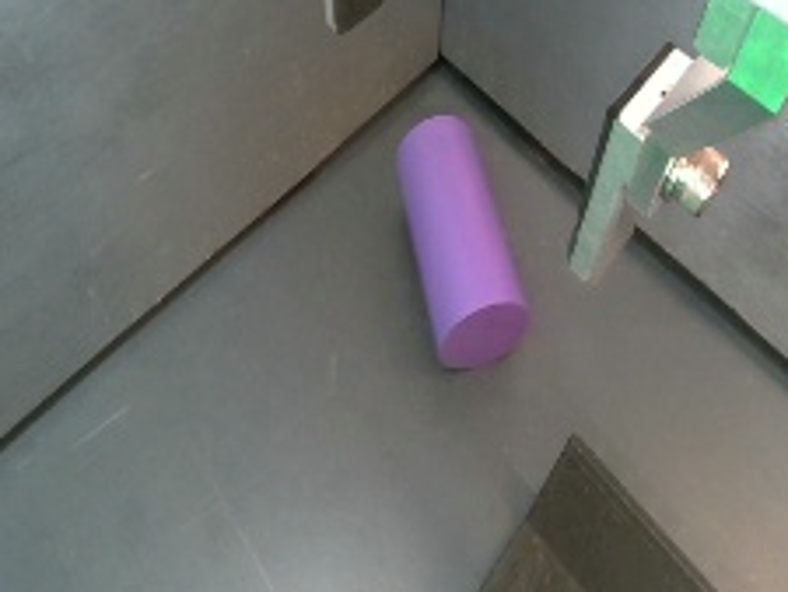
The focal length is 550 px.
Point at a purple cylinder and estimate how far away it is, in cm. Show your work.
Location: (471, 281)
Edge pixels: (417, 251), (502, 230)
Size in the image = √((502 − 417)² + (251 − 230)²) = 88 px
Actual size ≈ 4.6 cm
Distance from the camera = focal length × actual size ÷ size in the image = 550 × 4.6 ÷ 88 = 28.8 cm
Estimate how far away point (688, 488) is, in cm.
27.3
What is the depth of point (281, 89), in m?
0.345
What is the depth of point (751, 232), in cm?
30.3
